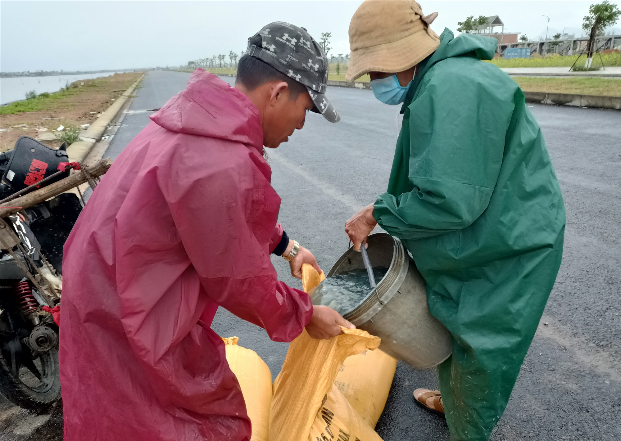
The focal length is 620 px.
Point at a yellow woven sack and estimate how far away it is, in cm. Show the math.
Position in the image: (367, 382)
Opposite edges: (364, 419), (369, 351)
Span in the image = sqrt((369 - 364)**2 + (419 - 351)**2) = 68 px
Actual span ~ 19.2 cm
Depth = focal length * actual span / span in the image = 620 * 19.2 / 68 = 175.1 cm
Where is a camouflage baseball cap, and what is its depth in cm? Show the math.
Position in the image: (295, 60)
Opposite edges: (264, 27), (340, 117)
Span in the image = sqrt((340 - 264)**2 + (117 - 27)**2) = 118 px
Actual span ~ 22.8 cm
Depth = focal length * actual span / span in the image = 620 * 22.8 / 118 = 119.8 cm
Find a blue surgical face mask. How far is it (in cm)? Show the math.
Position in the image: (388, 90)
Opposite edges: (370, 83), (405, 96)
Span in the image = sqrt((405 - 370)**2 + (96 - 83)**2) = 37 px
Actual span ~ 8.6 cm
Depth = focal length * actual span / span in the image = 620 * 8.6 / 37 = 144.1 cm
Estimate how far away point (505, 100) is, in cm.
118.2
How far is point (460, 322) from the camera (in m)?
1.305
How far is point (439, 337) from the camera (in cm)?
140.1
